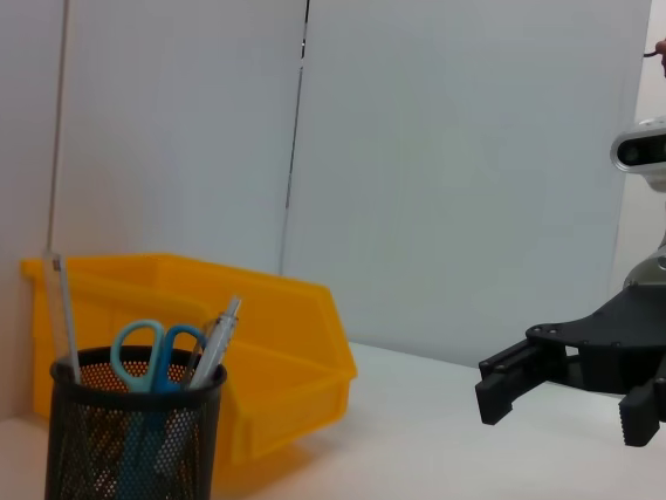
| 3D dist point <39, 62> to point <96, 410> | 307 mm. |
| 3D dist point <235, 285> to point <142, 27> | 236 mm. |
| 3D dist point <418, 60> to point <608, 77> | 216 mm. |
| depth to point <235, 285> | 593 mm. |
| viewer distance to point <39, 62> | 519 mm. |
